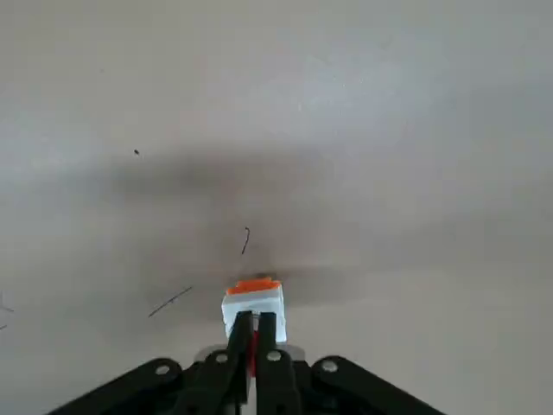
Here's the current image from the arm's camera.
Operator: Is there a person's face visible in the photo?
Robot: No, there is not.
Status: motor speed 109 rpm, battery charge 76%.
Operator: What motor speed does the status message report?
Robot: The reported motor speed is 109 rpm.
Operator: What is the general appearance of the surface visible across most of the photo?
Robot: Plain, smooth and greyish, with small dark marks.
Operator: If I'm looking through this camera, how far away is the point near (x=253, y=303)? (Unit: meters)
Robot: 0.203
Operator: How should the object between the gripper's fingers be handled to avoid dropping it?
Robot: Maintain a steady, gentle grip.
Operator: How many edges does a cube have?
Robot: A cube has twelve edges.
